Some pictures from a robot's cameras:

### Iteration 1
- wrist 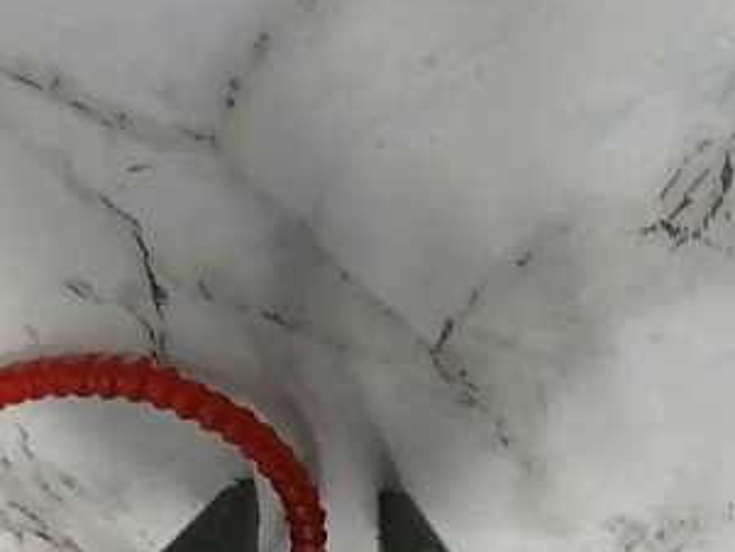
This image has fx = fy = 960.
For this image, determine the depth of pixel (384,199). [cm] 11.9
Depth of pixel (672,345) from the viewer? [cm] 13.0
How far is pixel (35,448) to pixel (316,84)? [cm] 7.2

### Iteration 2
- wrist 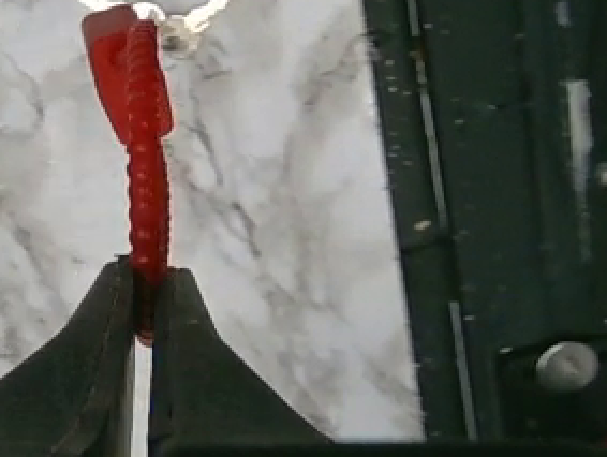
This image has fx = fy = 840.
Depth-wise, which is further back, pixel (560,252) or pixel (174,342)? pixel (560,252)
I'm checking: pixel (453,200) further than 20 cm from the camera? yes

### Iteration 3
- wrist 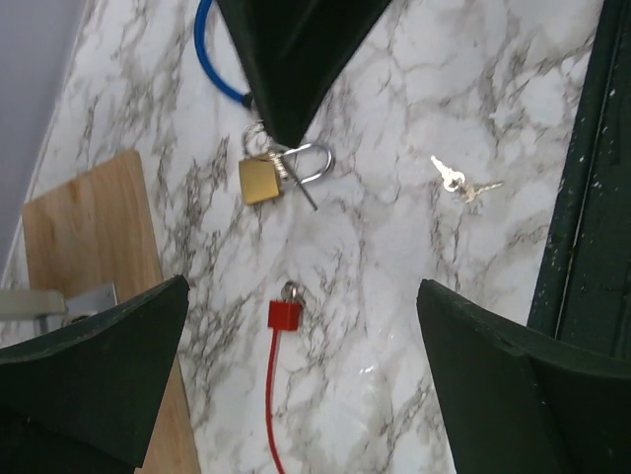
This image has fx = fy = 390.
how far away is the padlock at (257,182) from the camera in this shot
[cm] 45.2
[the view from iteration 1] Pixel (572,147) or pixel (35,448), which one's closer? pixel (572,147)
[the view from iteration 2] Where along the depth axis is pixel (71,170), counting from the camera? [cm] 37.1
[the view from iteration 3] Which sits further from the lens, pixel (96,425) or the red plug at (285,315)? red plug at (285,315)
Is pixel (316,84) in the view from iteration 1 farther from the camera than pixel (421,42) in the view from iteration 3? no
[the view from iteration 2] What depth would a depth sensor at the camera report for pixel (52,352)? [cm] 10.0
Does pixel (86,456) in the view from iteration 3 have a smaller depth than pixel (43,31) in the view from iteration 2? yes
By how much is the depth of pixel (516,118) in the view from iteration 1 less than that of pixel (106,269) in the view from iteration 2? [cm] 2.7
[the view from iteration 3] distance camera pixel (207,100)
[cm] 51.2
